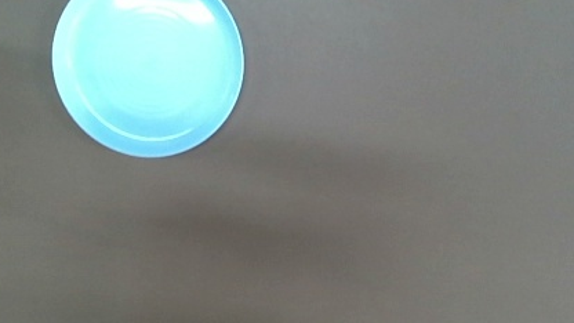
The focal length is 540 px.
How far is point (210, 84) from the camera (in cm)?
53.6
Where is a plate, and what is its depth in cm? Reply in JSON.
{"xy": [148, 57], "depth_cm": 53.2}
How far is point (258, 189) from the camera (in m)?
0.561
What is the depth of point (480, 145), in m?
0.553
